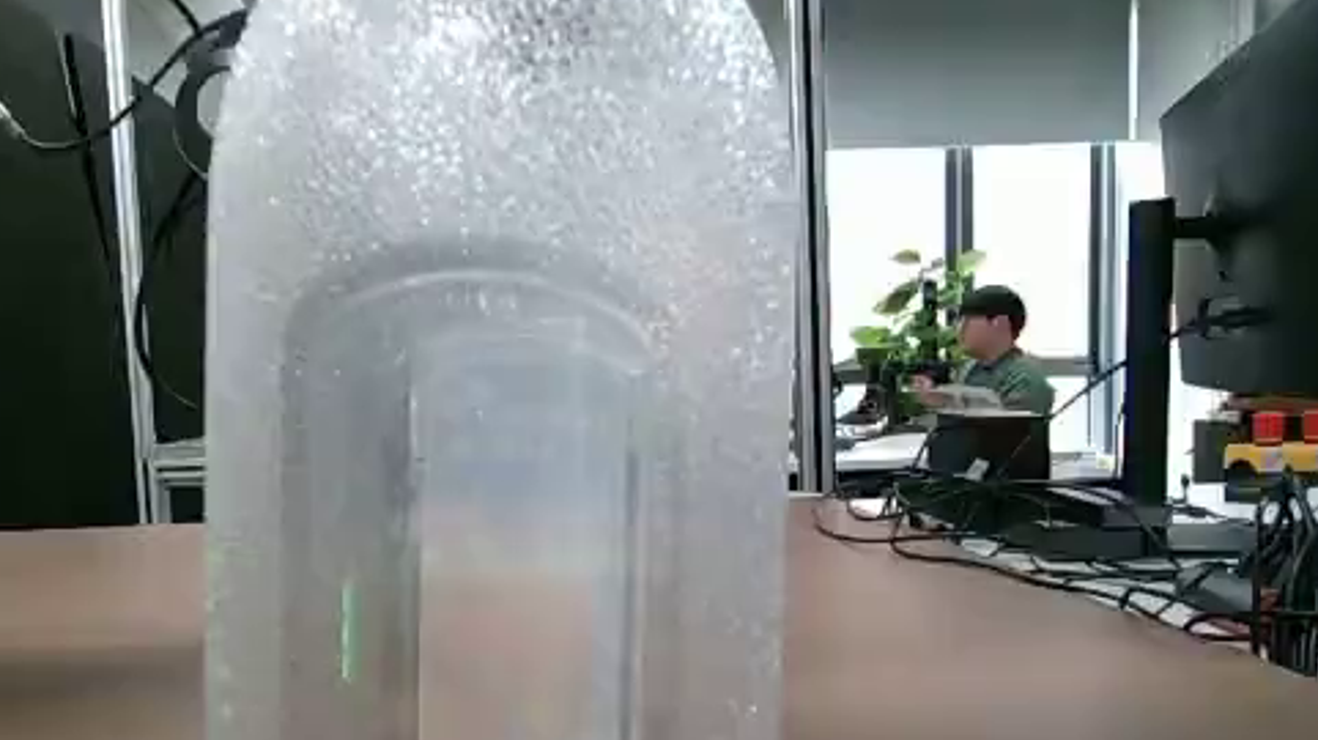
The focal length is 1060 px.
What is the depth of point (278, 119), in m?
0.129
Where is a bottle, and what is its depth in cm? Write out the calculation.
Position in the image: (502, 206)
Opposite edges: (212, 479), (782, 479)
Apparent size = 782 - 212 = 570 px
True size: about 7.3 cm
Depth = focal length * true size / apparent size = 1060 * 7.3 / 570 = 13.6 cm
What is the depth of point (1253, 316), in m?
0.925
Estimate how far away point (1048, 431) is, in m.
1.109
